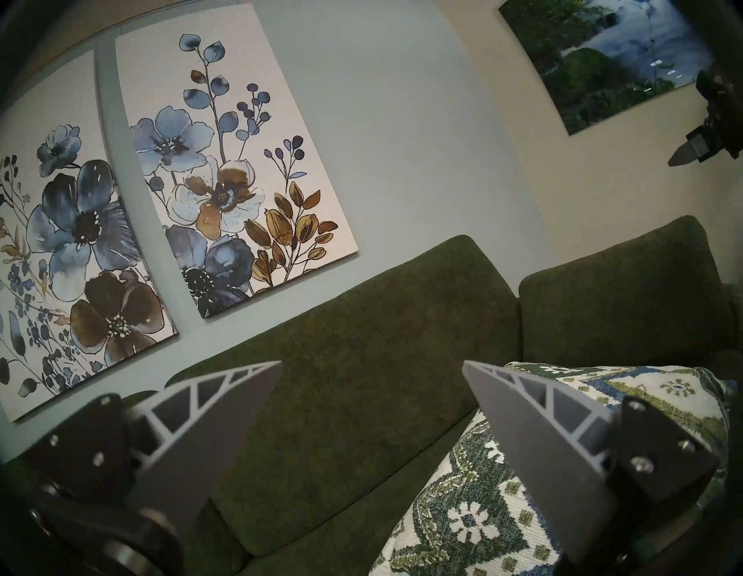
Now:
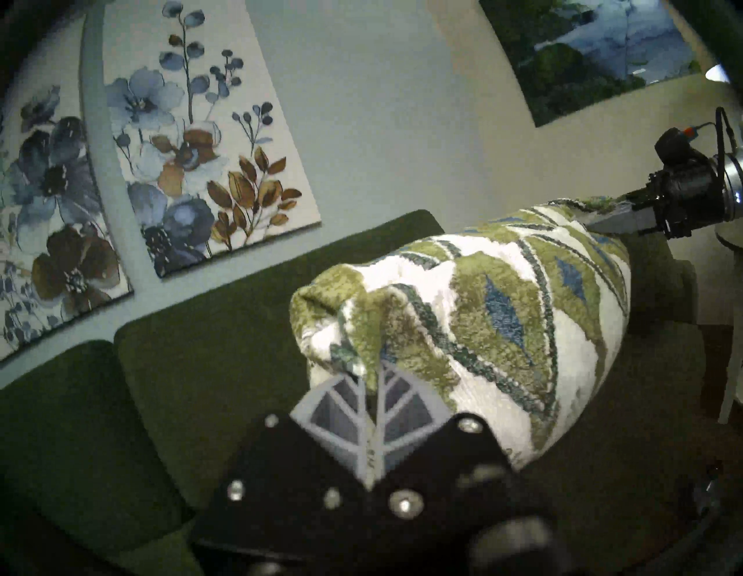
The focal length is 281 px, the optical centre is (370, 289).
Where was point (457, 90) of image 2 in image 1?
[485, 102]
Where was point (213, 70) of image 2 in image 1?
[240, 106]
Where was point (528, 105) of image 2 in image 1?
[560, 114]
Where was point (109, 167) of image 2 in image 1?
[144, 211]
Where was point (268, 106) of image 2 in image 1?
[299, 140]
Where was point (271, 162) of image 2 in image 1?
[306, 196]
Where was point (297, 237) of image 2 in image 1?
[336, 268]
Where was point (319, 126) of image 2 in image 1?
[350, 155]
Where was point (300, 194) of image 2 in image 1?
[336, 226]
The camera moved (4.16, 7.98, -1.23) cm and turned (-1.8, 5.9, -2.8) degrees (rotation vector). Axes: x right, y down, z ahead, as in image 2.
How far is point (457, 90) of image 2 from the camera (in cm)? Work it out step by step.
In image 1: (485, 102)
Lens distortion: too large to triangulate
Depth ~ 153.8 cm
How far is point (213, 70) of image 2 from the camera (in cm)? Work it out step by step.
In image 1: (240, 106)
Lens distortion: too large to triangulate
Depth ~ 88.6 cm
